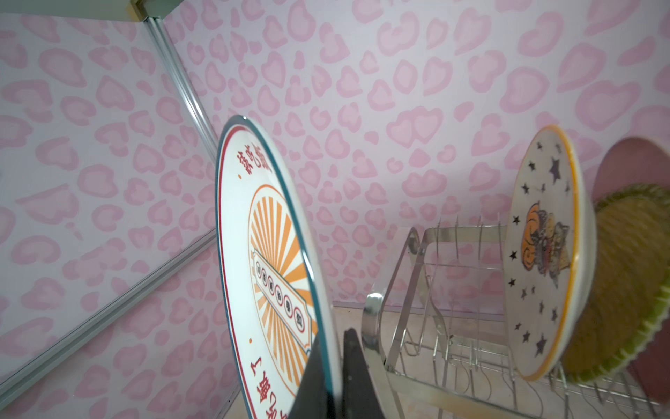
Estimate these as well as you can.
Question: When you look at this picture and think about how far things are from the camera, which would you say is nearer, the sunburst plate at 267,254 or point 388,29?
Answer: The sunburst plate at 267,254.

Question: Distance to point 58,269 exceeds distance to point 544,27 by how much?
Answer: Approx. 7.9 cm.

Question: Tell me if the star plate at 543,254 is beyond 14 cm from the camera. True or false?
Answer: True.

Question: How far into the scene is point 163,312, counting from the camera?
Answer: Approx. 61.2 cm.

